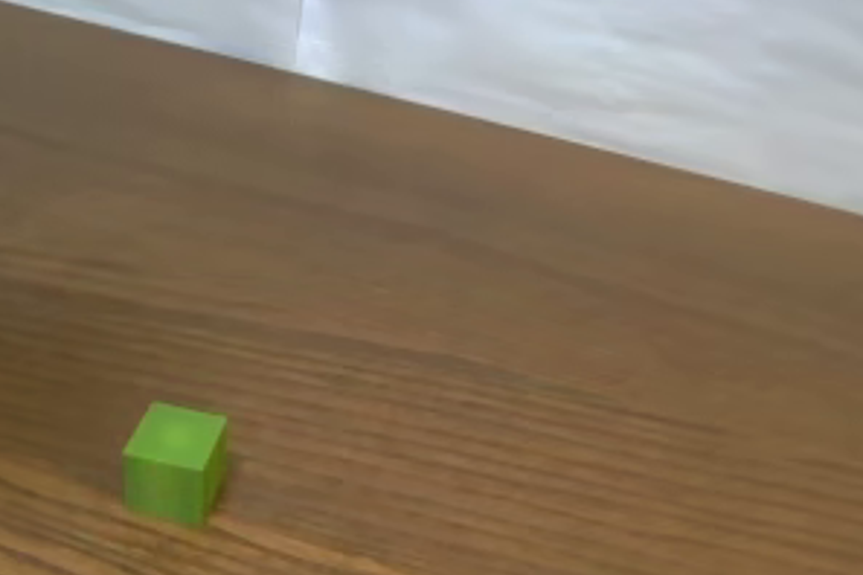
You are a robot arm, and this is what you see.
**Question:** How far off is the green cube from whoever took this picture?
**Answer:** Approximately 307 mm.

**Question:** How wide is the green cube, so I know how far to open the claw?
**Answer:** Approximately 32 mm.

